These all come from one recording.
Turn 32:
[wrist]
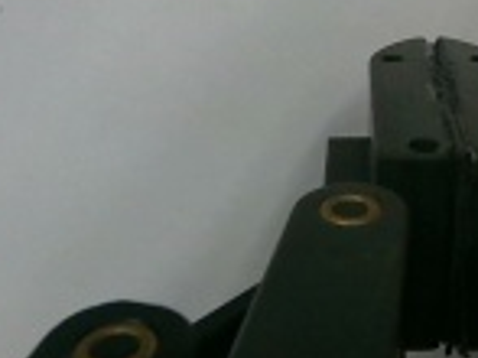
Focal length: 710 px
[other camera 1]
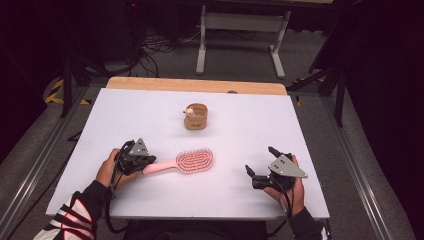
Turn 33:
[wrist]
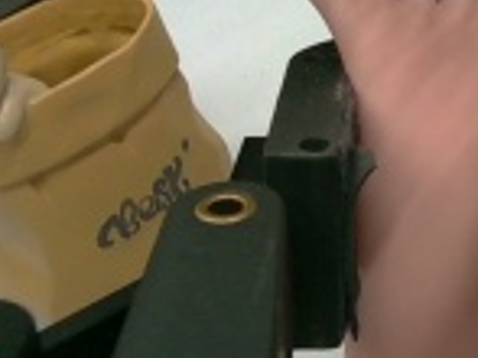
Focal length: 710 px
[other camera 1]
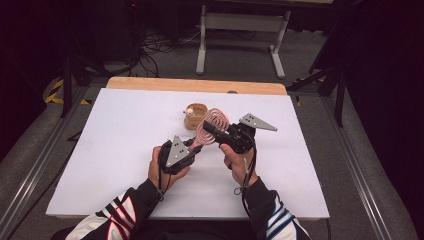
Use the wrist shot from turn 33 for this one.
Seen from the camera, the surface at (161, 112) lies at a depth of 21.4cm.
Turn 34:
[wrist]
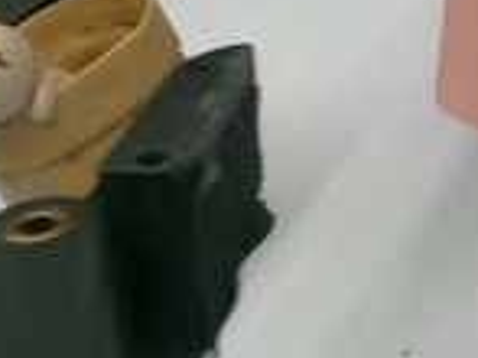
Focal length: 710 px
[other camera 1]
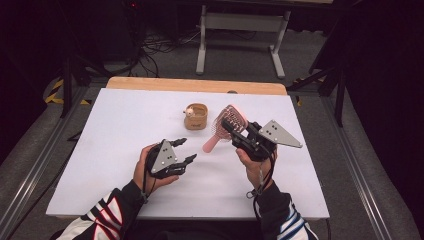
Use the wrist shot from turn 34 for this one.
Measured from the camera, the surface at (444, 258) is 21.1cm away.
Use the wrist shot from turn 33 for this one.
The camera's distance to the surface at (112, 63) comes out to 19.9cm.
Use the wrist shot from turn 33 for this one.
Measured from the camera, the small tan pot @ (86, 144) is 20.1cm away.
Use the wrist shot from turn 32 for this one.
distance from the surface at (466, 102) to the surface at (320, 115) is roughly 3.4cm
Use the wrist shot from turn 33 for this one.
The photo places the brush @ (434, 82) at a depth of 9.1cm.
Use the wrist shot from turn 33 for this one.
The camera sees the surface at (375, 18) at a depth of 9.4cm.
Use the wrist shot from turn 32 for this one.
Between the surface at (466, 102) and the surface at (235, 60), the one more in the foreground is the surface at (466, 102).
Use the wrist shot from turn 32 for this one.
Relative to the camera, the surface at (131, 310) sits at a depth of 6.9cm.
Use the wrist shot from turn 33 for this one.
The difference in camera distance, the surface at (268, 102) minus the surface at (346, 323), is 21.2cm.
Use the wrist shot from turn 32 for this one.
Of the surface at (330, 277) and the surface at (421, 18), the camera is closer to the surface at (330, 277).
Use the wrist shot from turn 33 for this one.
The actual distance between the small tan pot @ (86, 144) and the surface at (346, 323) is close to 12.9cm.
